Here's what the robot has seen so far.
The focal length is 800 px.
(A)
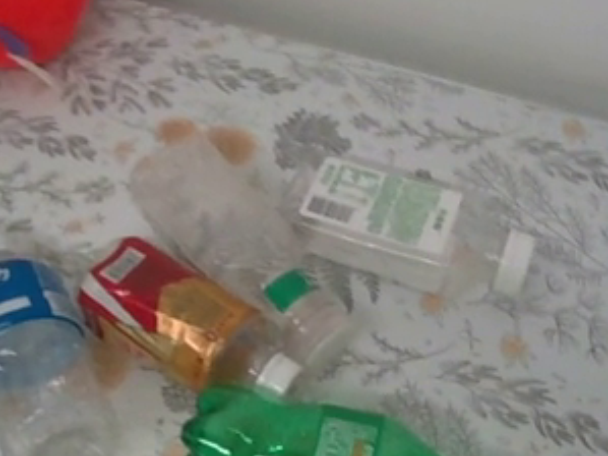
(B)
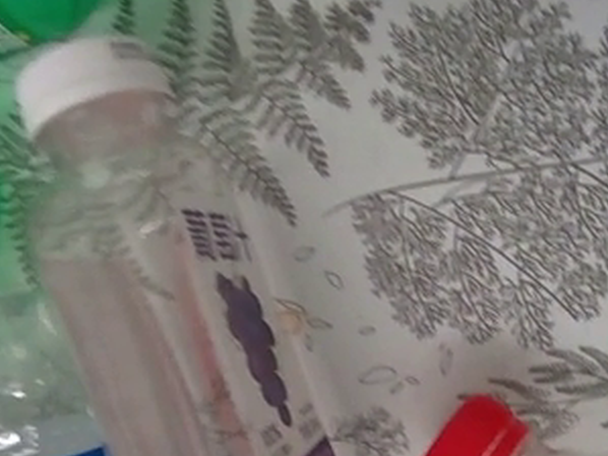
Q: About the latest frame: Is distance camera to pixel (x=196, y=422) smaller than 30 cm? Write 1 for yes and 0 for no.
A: 1
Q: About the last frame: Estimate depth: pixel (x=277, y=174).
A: Approx. 25.0 cm.
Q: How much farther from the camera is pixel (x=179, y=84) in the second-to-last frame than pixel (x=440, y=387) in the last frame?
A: 40.2 cm.
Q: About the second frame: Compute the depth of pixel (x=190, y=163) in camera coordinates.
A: Approx. 21.7 cm.
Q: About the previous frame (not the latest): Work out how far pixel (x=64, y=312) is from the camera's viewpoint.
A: Approx. 44.8 cm.
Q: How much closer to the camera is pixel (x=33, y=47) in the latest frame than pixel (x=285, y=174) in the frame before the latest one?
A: 33.5 cm.
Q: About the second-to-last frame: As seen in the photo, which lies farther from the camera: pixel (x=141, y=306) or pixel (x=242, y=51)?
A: Pixel (x=242, y=51).
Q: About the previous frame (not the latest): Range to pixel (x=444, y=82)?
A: Approx. 63.7 cm.
